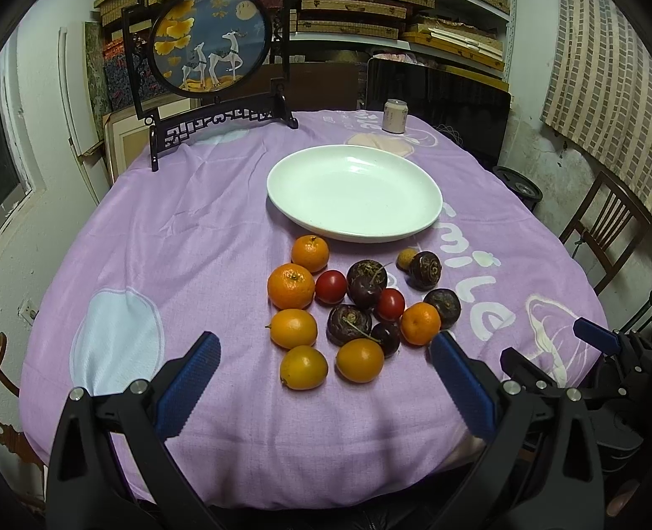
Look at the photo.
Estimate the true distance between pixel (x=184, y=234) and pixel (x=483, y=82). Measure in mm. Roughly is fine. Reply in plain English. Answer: ~1681 mm
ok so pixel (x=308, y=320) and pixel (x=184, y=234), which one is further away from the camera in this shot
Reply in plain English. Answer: That would be pixel (x=184, y=234).
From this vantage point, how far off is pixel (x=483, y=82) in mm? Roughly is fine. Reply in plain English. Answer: The depth is 1016 mm.
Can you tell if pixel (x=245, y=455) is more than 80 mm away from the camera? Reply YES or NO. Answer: YES
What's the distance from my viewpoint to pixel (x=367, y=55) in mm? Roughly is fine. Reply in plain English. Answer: 1057 mm or so.
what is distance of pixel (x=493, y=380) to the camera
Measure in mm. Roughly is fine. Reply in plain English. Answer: Depth: 67 mm.
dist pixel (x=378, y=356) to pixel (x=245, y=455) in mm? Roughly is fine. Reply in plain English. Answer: Estimated: 129 mm.
